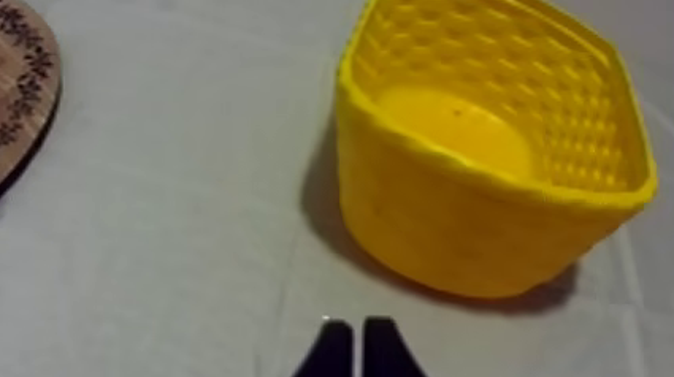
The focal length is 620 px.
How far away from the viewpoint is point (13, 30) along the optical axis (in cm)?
39.5

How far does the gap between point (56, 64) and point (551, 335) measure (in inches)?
14.20

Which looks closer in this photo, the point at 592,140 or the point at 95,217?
the point at 95,217

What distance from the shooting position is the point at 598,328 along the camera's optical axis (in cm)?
35.4

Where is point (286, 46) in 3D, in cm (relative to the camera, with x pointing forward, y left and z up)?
(47.5, 4.0, 11.1)

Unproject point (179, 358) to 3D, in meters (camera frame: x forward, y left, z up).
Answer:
(0.277, 0.075, -0.080)

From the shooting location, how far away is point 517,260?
0.30 meters

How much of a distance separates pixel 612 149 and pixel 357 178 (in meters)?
0.17

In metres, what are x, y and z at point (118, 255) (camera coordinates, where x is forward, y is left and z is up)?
(0.307, 0.114, -0.035)

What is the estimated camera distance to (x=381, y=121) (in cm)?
26.9

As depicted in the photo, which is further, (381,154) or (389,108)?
(389,108)

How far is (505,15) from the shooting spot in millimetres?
422

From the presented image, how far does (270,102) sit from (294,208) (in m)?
0.10

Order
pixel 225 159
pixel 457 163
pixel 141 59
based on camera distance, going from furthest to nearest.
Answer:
pixel 141 59 → pixel 225 159 → pixel 457 163

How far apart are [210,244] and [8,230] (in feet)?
0.37

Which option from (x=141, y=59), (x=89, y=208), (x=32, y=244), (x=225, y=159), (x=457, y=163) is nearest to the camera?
(x=457, y=163)

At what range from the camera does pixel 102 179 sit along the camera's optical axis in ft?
1.11

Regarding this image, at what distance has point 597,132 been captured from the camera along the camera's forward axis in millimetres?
384

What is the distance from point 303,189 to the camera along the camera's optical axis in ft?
1.23

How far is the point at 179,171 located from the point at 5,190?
106 mm

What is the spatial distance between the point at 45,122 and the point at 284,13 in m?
0.23

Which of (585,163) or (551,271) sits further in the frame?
(585,163)

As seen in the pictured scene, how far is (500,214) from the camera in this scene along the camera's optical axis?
0.28 metres
